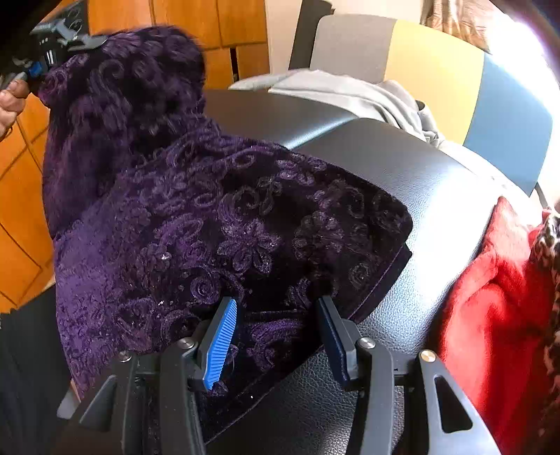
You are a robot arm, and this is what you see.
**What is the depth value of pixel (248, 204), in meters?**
It's roughly 0.150 meters from the lens.

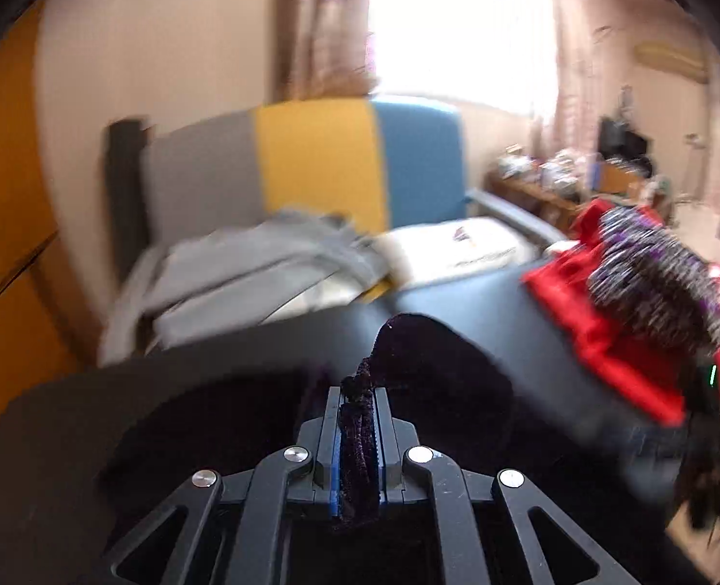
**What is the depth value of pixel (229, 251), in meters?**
It's roughly 0.684 meters from the lens.

